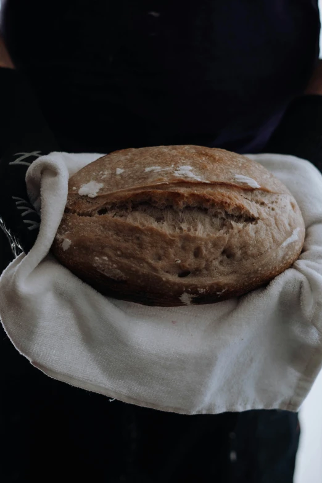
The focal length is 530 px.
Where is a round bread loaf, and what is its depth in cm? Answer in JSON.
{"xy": [178, 225], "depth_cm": 51.4}
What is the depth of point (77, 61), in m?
0.66
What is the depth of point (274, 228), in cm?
53.1
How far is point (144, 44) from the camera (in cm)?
65.8
